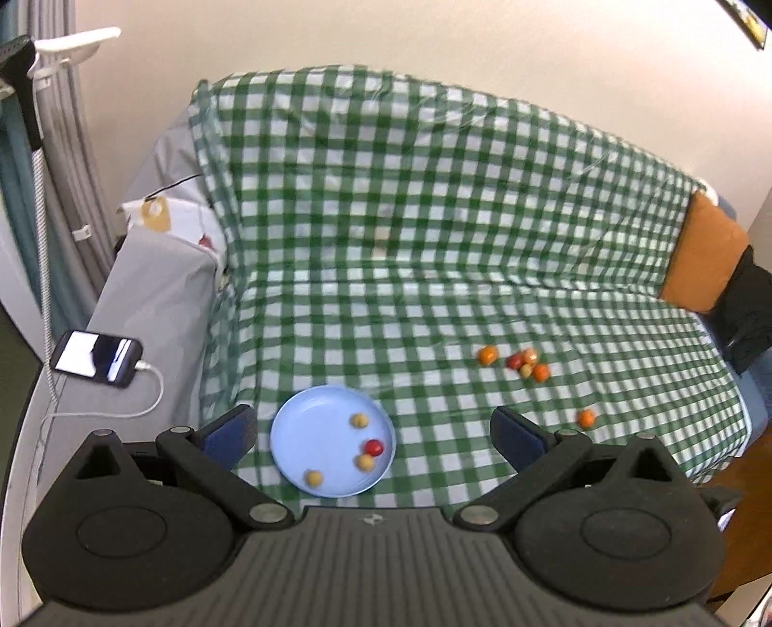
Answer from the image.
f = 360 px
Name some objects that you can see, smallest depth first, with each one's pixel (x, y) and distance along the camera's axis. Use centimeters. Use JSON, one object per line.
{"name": "smartphone", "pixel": [101, 358], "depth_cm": 38.8}
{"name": "yellow fruit", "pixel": [314, 478], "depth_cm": 49.7}
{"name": "yellow fruit", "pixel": [365, 462], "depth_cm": 52.7}
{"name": "red fruit", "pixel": [373, 447], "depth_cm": 54.4}
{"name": "light blue plate", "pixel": [313, 429], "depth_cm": 56.5}
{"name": "yellow fruit", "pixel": [360, 420], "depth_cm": 57.7}
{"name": "orange fruit", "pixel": [586, 418], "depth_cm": 62.6}
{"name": "orange fruit", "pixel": [541, 373], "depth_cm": 69.0}
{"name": "orange fruit", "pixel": [487, 355], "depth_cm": 70.2}
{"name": "orange fruit", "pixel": [530, 357], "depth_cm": 71.2}
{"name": "red fruit", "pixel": [514, 362], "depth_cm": 71.6}
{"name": "green checkered cloth", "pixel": [447, 256], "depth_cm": 87.1}

